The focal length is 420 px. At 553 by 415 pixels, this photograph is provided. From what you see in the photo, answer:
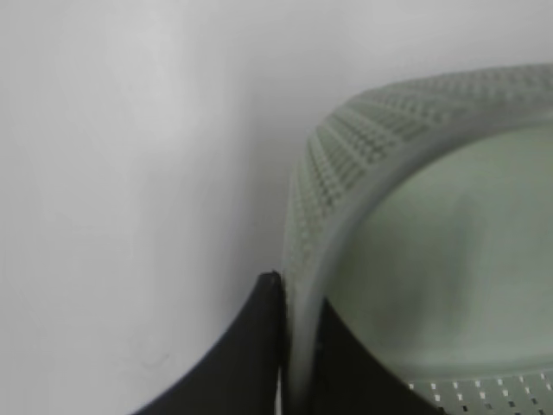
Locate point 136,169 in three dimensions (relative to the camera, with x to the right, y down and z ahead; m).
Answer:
(-0.074, -0.013, 0.219)

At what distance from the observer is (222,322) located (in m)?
0.245

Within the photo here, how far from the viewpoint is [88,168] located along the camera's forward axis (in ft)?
0.713

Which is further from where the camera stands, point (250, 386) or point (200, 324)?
point (200, 324)

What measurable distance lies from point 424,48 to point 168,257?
0.170 metres

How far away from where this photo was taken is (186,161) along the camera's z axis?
0.219 metres

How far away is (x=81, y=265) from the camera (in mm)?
232

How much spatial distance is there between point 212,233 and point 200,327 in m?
0.058

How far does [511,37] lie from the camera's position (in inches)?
8.15

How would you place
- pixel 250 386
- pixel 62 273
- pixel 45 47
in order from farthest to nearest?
pixel 62 273, pixel 45 47, pixel 250 386

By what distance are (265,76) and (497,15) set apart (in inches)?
4.48

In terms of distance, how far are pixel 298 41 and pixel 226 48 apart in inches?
1.36

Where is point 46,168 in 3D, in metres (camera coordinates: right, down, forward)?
(-0.118, -0.014, 0.216)

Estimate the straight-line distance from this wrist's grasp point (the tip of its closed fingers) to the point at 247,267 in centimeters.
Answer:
11.8

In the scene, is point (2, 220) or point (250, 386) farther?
point (2, 220)

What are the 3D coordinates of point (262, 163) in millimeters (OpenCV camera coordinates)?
(-9, -17, 220)

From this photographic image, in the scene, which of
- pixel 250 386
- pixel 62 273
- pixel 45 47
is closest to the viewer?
pixel 250 386

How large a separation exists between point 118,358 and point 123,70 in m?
0.162

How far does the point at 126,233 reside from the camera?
22.8 cm

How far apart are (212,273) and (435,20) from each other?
172mm

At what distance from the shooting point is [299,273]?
11.0cm

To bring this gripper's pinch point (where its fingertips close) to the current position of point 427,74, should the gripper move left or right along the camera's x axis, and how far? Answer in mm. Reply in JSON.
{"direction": "right", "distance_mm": 71}

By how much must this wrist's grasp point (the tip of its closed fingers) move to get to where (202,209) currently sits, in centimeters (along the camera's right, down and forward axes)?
(-4.3, -2.5, 10.6)

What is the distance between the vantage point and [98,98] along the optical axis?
0.208 meters

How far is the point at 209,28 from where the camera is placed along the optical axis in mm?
202

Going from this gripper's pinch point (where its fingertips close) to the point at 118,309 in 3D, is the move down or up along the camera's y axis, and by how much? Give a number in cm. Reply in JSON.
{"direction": "down", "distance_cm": 3.1}
